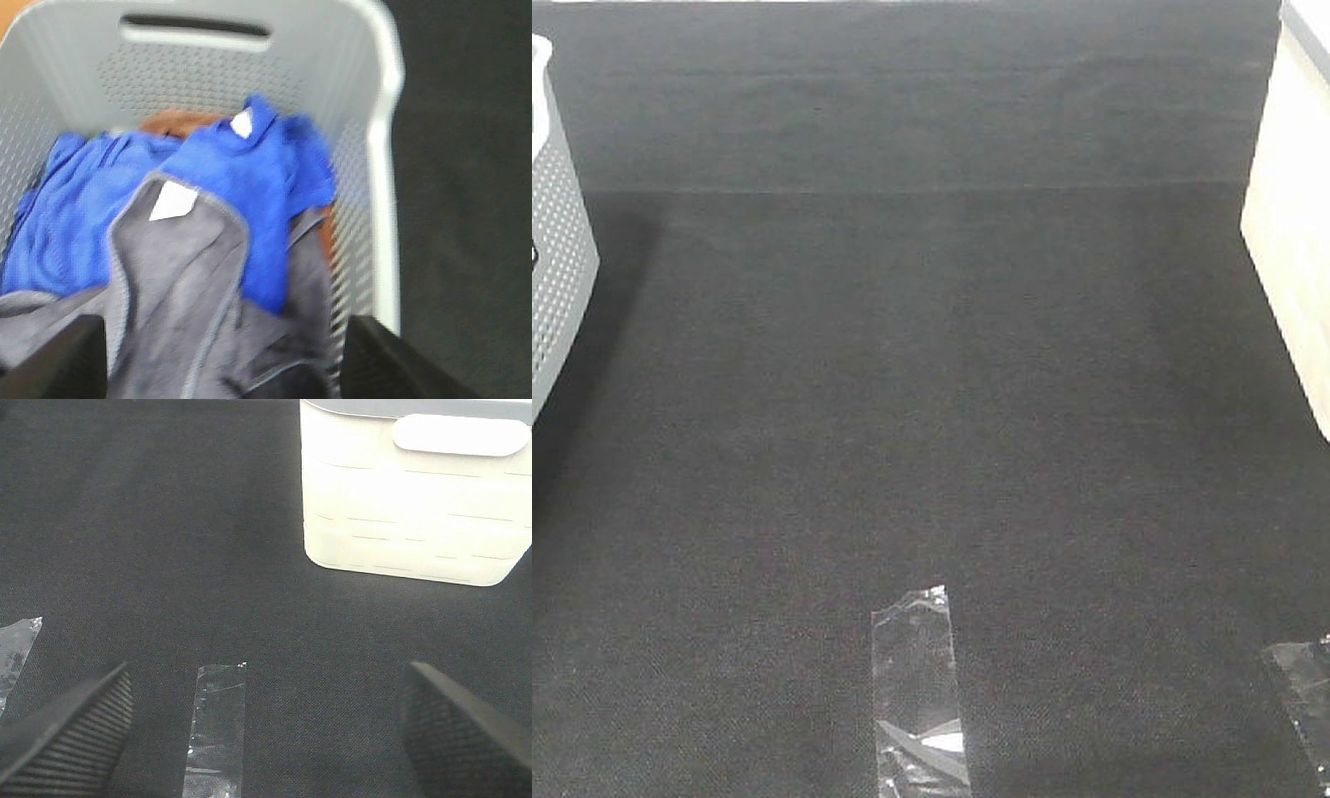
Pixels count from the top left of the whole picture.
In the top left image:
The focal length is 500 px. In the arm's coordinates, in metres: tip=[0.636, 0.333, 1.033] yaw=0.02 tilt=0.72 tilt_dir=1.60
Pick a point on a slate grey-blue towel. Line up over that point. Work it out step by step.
Slate grey-blue towel: pixel (191, 354)
Spot straight below the gripper: (221, 386)
Error right in the picture ≈ -0.019 m
Error up in the picture ≈ 0.018 m
Picture right, in the arm's axes = (cos(yaw), sin(yaw)) = (cos(0.02), sin(0.02)) = (1.000, 0.020)
Picture up, in the arm's axes = (-sin(yaw), cos(yaw)) = (-0.020, 1.000)
Move = error right × picture right + error up × picture up = -0.019 × (1.000, 0.020) + 0.018 × (-0.020, 1.000) = (-0.019, 0.018) m
Goal = tip + move = (0.636, 0.333) + (-0.019, 0.018) = (0.617, 0.351) m
Length of the move = √((-0.019)² + 0.018²) = 0.026 m
Lined up to begin with (within 0.02 m)? 0.026 ≥ 0.02, so no
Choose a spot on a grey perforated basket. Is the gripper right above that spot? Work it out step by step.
Grey perforated basket: pixel (359, 121)
Spot straight below the gripper: (221, 386)
Error right in the picture ≈ 0.091 m
Error up in the picture ≈ 0.170 m
Picture right, in the arm's axes = (cos(yaw), sin(yaw)) = (cos(0.02), sin(0.02)) = (1.000, 0.020)
Picture up, in the arm's axes = (-sin(yaw), cos(yaw)) = (-0.020, 1.000)
Move = error right × picture right + error up × picture up = 0.091 × (1.000, 0.020) + 0.170 × (-0.020, 1.000) = (0.088, 0.172) m
Goal = tip + move = (0.636, 0.333) + (0.088, 0.172) = (0.724, 0.505) m
Length of the move = √(0.088² + 0.172²) = 0.193 m
Lined up (within 0.02 m)? 0.193 ≥ 0.02, so no
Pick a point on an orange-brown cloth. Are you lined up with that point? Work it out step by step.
Orange-brown cloth: pixel (178, 121)
Spot straight below the gripper: (221, 386)
Error right in the picture ≈ -0.040 m
Error up in the picture ≈ 0.232 m
Picture right, in the arm's axes = (cos(yaw), sin(yaw)) = (cos(0.02), sin(0.02)) = (1.000, 0.020)
Picture up, in the arm's axes = (-sin(yaw), cos(yaw)) = (-0.020, 1.000)
Move = error right × picture right + error up × picture up = -0.040 × (1.000, 0.020) + 0.232 × (-0.020, 1.000) = (-0.045, 0.231) m
Goal = tip + move = (0.636, 0.333) + (-0.045, 0.231) = (0.591, 0.564) m
Length of the move = √((-0.045)² + 0.231²) = 0.235 m
Lined up (within 0.02 m)? 0.235 ≥ 0.02, so no
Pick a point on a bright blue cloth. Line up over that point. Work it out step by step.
Bright blue cloth: pixel (238, 177)
Spot straight below the gripper: (221, 386)
Error right in the picture ≈ 0.012 m
Error up in the picture ≈ 0.158 m
Picture right, in the arm's axes = (cos(yaw), sin(yaw)) = (cos(0.02), sin(0.02)) = (1.000, 0.020)
Picture up, in the arm's axes = (-sin(yaw), cos(yaw)) = (-0.020, 1.000)
Move = error right × picture right + error up × picture up = 0.012 × (1.000, 0.020) + 0.158 × (-0.020, 1.000) = (0.009, 0.158) m
Goal = tip + move = (0.636, 0.333) + (0.009, 0.158) = (0.645, 0.491) m
Length of the move = √(0.009² + 0.158²) = 0.158 m
Lined up to begin with (within 0.02 m)? 0.158 ≥ 0.02, so no
